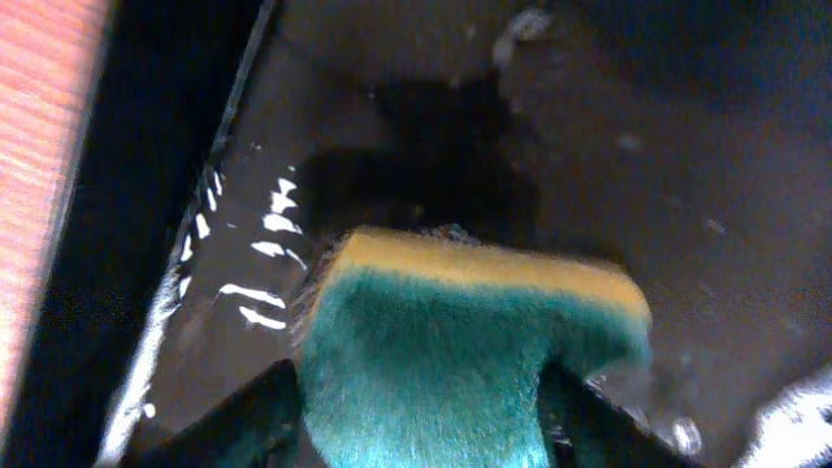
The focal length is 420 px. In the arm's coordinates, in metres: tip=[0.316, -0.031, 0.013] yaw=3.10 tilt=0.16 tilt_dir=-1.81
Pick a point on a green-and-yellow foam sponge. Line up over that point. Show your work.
Green-and-yellow foam sponge: at (469, 324)
Going straight down, the gripper lands at: (415, 384)
Offset right in the image ≈ 0.010 m
Offset up in the image ≈ 0.018 m
Image right, in the arm's axes = (cos(yaw), sin(yaw)) = (cos(3.10), sin(3.10)) = (-0.999, 0.042)
Image up, in the arm's axes = (-sin(yaw), cos(yaw)) = (-0.042, -0.999)
Move = offset right × image right + offset up × image up = 0.010 × (-0.999, 0.042) + 0.018 × (-0.042, -0.999) = (-0.011, -0.018) m
Target = tip + move = (0.316, -0.031) + (-0.011, -0.018) = (0.305, -0.049) m
Length of the move = √((-0.011)² + (-0.018)²) = 0.021 m
Lined up before moving (within 0.02 m)? 0.021 ≥ 0.02, so no
